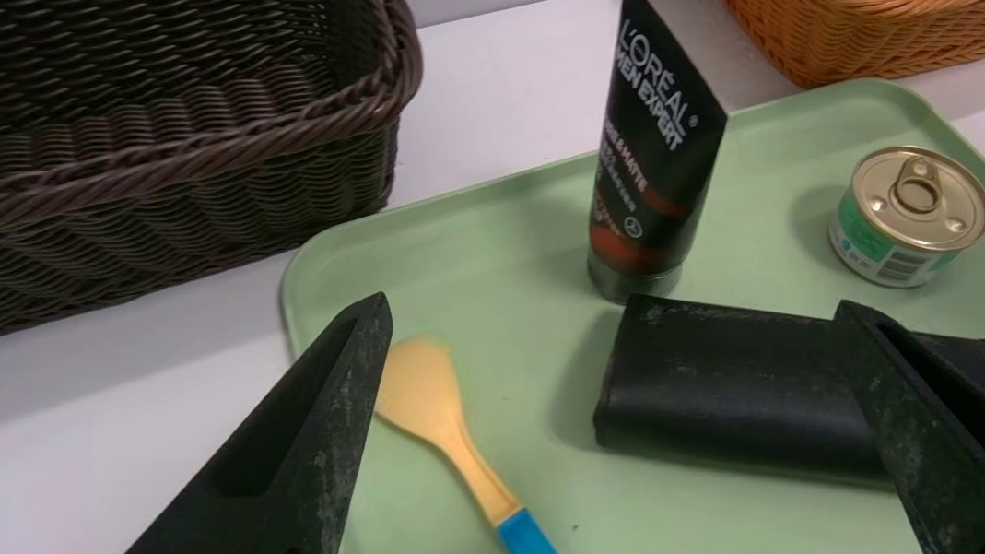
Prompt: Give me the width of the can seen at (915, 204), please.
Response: 6.1 cm

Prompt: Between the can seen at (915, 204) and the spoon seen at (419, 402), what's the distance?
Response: 25.2 cm

